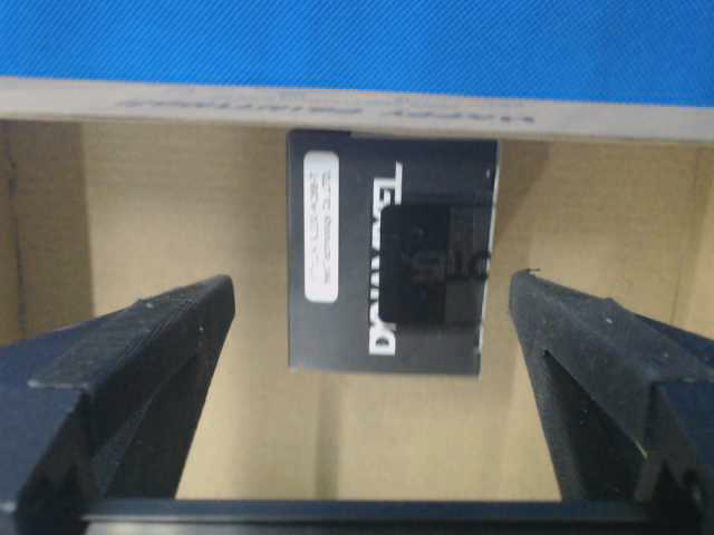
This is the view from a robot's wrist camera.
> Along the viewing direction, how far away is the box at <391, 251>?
I'd say 0.165 meters.
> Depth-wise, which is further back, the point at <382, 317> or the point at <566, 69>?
It's the point at <566, 69>.
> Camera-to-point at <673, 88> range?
Somewhere near 0.201 meters.
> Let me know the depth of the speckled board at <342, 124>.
I can't spot any speckled board.
